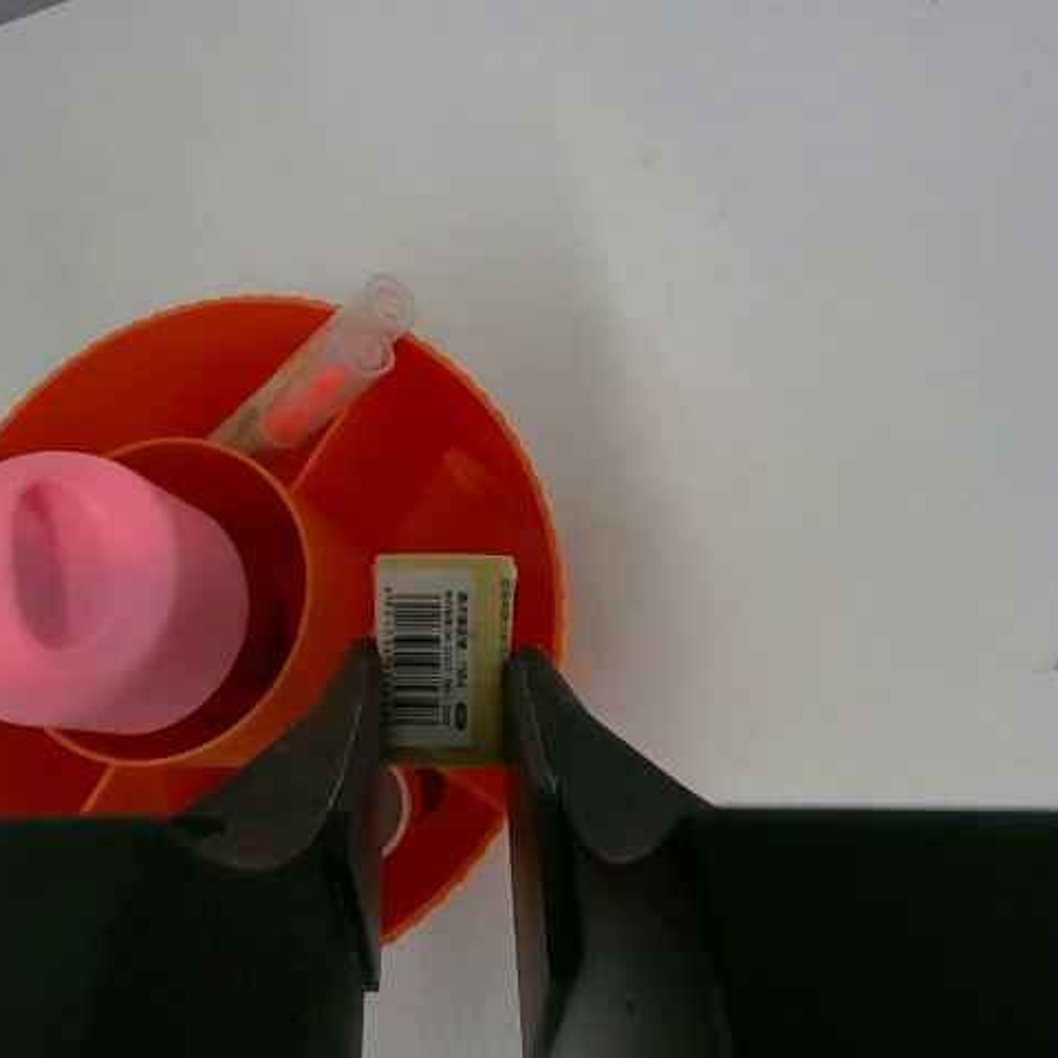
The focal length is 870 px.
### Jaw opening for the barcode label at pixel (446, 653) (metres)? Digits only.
0.014

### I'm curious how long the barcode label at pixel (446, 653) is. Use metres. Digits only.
0.028

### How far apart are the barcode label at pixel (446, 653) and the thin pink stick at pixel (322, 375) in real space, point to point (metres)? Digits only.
0.072

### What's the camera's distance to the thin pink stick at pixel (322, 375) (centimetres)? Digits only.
18.0

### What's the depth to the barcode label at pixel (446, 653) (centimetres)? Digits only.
13.8

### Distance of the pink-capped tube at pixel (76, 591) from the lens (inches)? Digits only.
4.8

